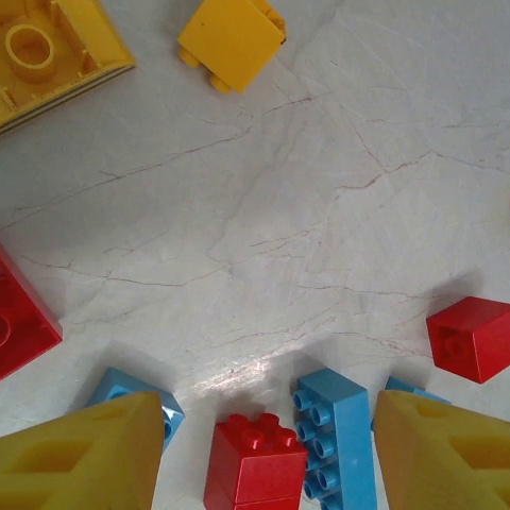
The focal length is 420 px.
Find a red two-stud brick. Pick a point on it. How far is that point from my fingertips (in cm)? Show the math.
Where the fingertips would meet: pixel (268, 414), depth: about 9.3 cm
Red two-stud brick: pixel (255, 462), depth: about 16.6 cm
Ahead = object depth - fingertip depth = 16.6 - 9.3 = 7.3 cm
Right of the fingertips: about -0.5 cm
Down from the fingertips: about 4.7 cm
Total distance = sqrt(ahead^2 + right^2 + down^2) = sqrt(7.3^2 + (-0.5)^2 + 4.7^2) = 8.7 cm
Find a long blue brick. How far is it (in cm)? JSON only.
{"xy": [334, 436], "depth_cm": 18.4}
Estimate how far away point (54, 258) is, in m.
0.157
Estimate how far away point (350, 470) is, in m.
0.187
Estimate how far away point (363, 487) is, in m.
0.192
